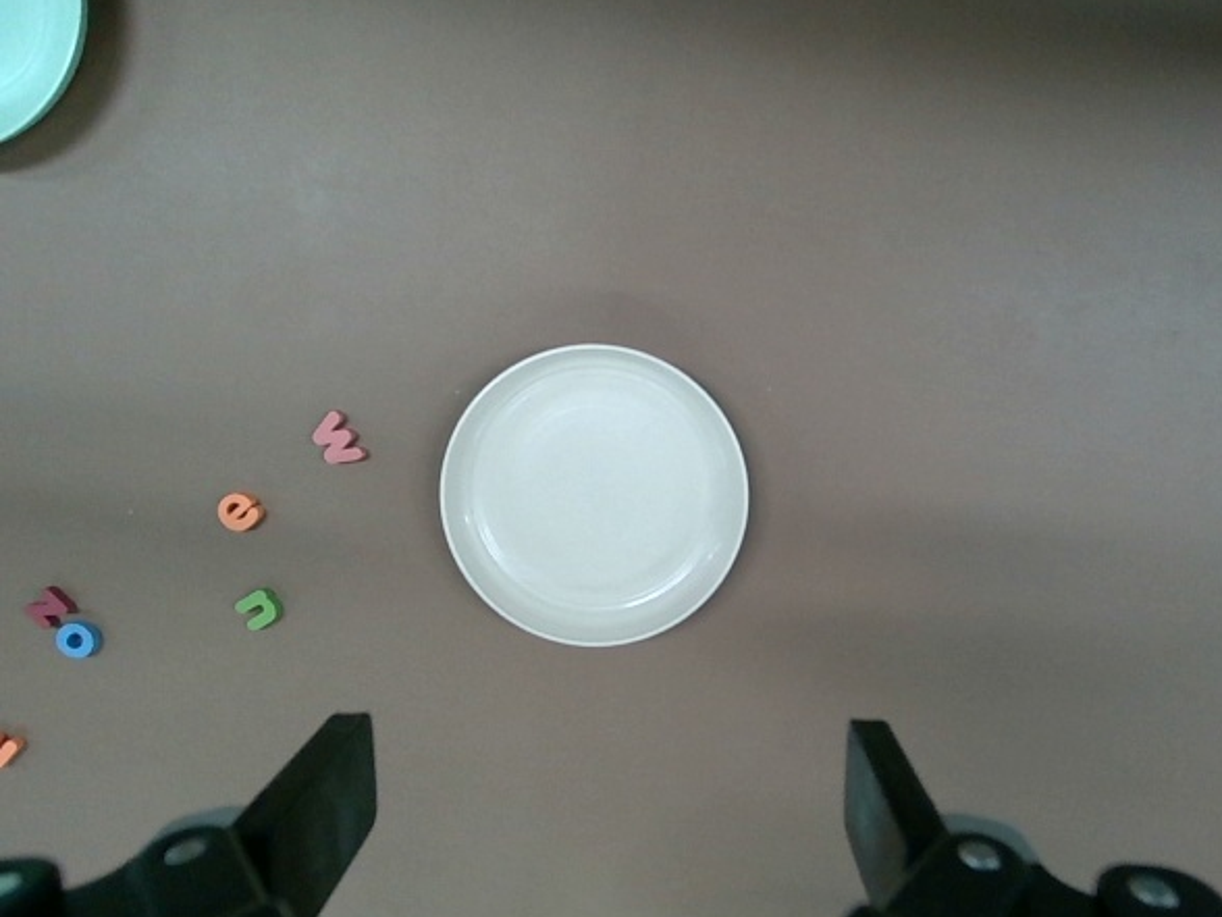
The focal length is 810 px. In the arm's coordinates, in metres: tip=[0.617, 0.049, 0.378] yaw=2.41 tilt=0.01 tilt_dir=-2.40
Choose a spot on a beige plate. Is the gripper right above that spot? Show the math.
Beige plate: at (597, 495)
Where the gripper would land: (648, 473)
Error right in the picture: about -0.034 m
Error up in the picture: about -0.014 m
Picture right, in the arm's axes = (cos(yaw), sin(yaw)) = (cos(2.41), sin(2.41)) = (-0.744, 0.668)
Picture up, in the arm's axes = (-sin(yaw), cos(yaw)) = (-0.668, -0.744)
Move = error right * picture right + error up * picture up = -0.034 * (-0.744, 0.668) + (-0.014) * (-0.668, -0.744) = (0.035, -0.012) m
New position = tip + move = (0.617, 0.049) + (0.035, -0.012) = (0.652, 0.037) m
Distance to move = sqrt(0.035^2 + (-0.012)^2) = 0.037 m
Lined up (within 0.02 m)? 0.037 >= 0.02, so no
